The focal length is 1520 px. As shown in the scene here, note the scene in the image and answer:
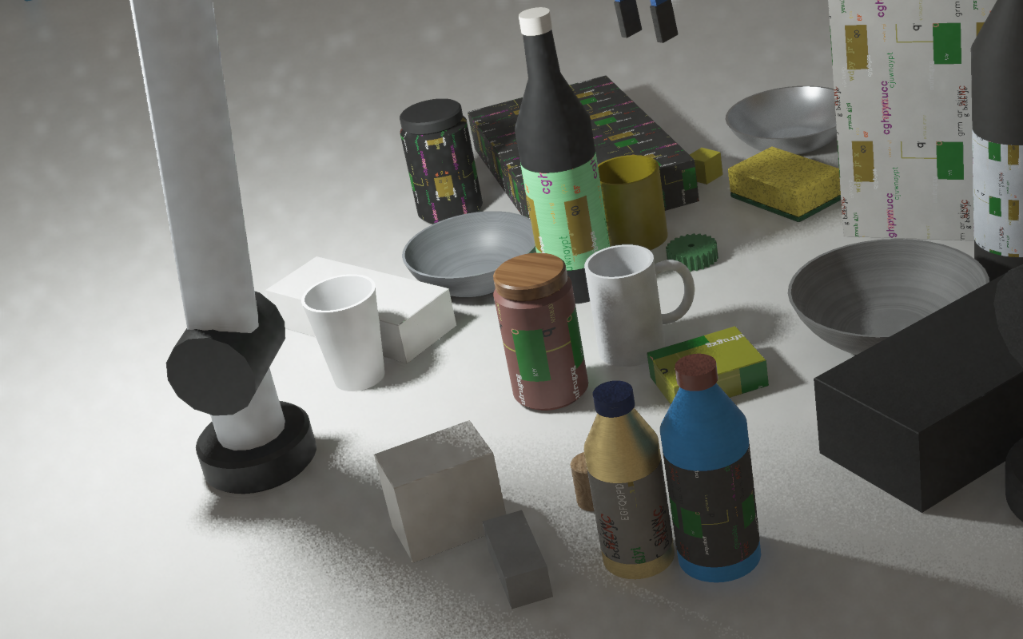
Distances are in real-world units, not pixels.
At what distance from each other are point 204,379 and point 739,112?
813 millimetres

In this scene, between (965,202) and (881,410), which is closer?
(881,410)

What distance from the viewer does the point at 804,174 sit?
1.66m

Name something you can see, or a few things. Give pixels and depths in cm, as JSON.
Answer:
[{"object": "sponge", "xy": [785, 184], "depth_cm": 164.4}, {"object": "block", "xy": [517, 559], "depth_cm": 117.7}]

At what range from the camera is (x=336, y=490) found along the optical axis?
135.3 cm

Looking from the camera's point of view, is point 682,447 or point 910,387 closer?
point 682,447

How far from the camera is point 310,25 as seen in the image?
252.1cm

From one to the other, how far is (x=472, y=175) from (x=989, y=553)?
0.82 m

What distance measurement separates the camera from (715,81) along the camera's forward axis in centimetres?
202.3

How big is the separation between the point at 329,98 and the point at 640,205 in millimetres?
743

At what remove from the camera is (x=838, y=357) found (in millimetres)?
1402

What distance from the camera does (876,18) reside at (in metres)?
1.46

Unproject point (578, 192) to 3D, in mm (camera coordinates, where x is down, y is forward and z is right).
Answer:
(-126, 1509, 66)

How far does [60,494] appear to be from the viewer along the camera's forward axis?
142.2 centimetres

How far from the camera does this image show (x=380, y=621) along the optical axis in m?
1.19

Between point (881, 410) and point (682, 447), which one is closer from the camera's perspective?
point (682, 447)

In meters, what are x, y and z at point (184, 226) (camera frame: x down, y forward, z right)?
(-0.077, 1.257, -0.270)

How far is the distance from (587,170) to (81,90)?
1213 millimetres
